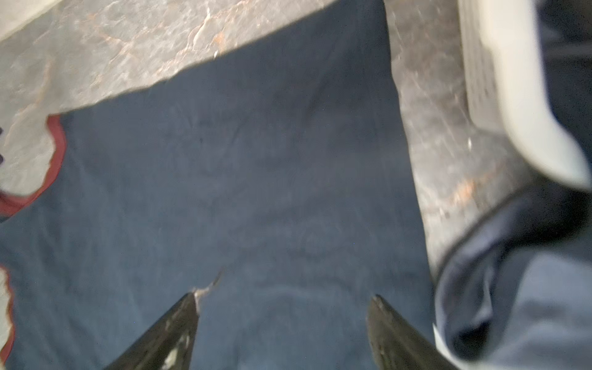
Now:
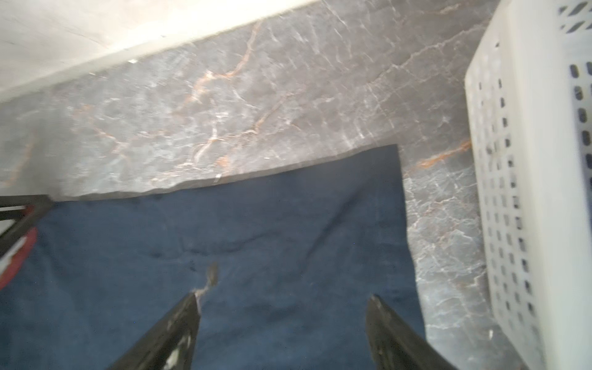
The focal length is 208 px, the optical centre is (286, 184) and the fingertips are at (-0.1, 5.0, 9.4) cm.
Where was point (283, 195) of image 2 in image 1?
[274, 56]
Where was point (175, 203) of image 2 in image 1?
[179, 85]
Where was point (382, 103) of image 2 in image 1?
out of view
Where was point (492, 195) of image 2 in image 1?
out of view
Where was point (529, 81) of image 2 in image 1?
out of view
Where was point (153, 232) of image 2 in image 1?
[164, 117]
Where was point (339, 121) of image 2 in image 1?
out of view
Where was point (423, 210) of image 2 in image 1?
[406, 41]
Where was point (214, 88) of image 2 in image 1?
out of view
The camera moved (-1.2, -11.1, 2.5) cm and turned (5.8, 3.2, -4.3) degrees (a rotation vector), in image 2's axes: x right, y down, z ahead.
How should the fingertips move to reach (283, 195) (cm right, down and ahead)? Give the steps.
Same point in image 1: (274, 56)
Lens distortion: small, but non-square pixels can throw off triangulation
Depth ~ 20.1 cm
Right of the camera = (x - centre x) * depth / focal length = (283 - 286) * 20.1 / 208 = -0.3 cm
Down from the camera = (y - centre y) * depth / focal length = (195 - 184) * 20.1 / 208 = 1.1 cm
From the fingertips = (right, down, depth) - fingertips = (-0.3, 1.1, 20.1) - (-0.1, 5.0, 9.4) = (-0.2, -3.9, 10.7) cm
Between the fingers? no
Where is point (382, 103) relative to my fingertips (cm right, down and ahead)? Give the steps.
Same point in image 1: out of view, so can't triangulate
Depth ~ 18.6 cm
Right of the camera ~ 8.7 cm
Down from the camera ~ -6.8 cm
From the fingertips = (right, down, depth) - fingertips = (8.7, -6.8, 18.6) - (-0.1, 5.0, 9.4) = (8.8, -11.8, 9.2) cm
Between the fingers? no
